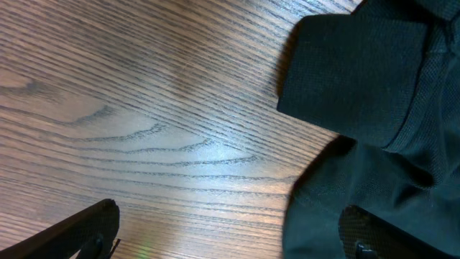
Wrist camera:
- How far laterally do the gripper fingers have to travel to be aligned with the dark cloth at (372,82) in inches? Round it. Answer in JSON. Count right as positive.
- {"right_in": 3}
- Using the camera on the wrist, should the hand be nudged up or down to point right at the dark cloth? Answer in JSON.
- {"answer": "up"}
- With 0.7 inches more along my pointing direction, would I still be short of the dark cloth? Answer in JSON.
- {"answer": true}
